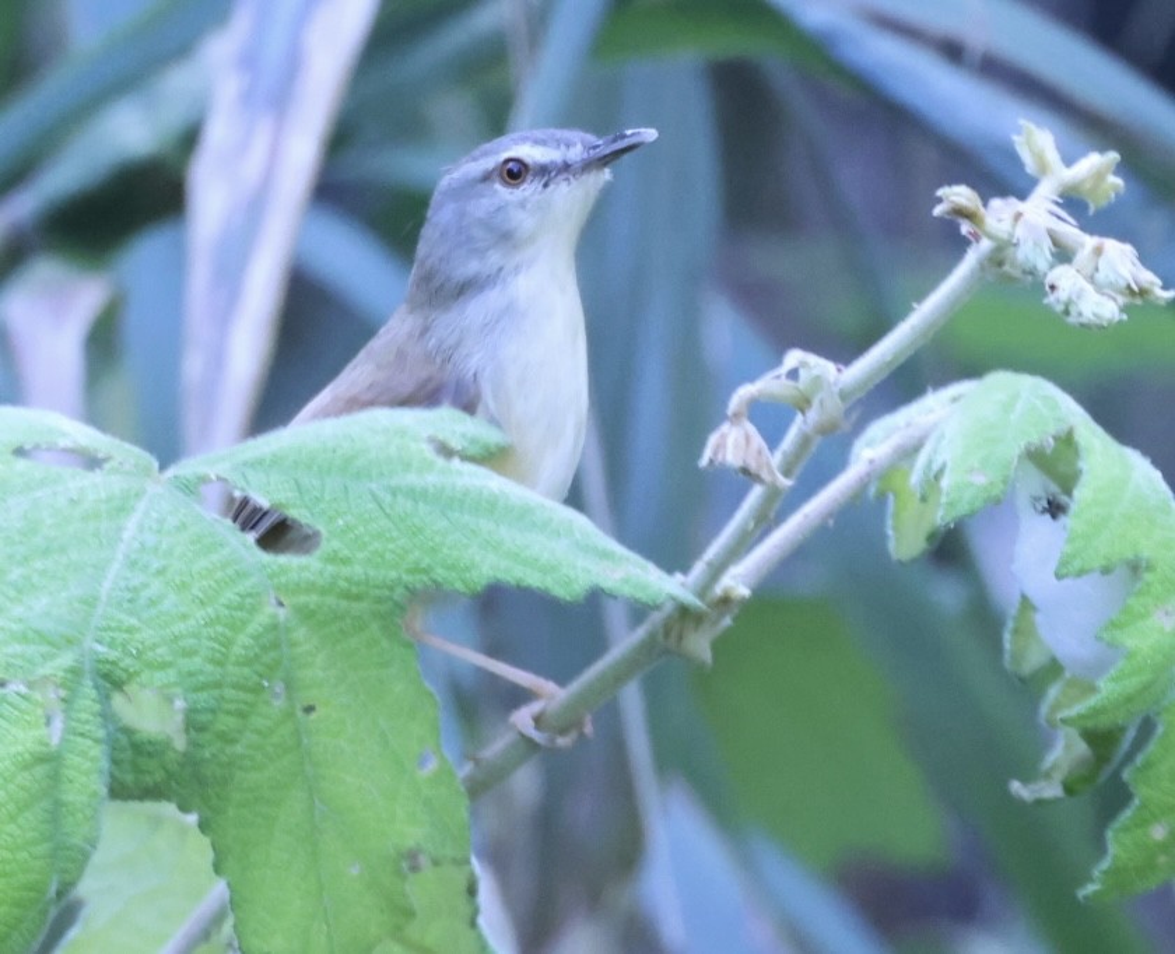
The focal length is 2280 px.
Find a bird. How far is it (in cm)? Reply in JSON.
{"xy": [487, 335], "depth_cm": 28.0}
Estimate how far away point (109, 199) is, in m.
0.357
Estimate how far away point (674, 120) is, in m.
0.355
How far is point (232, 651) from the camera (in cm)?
17.0
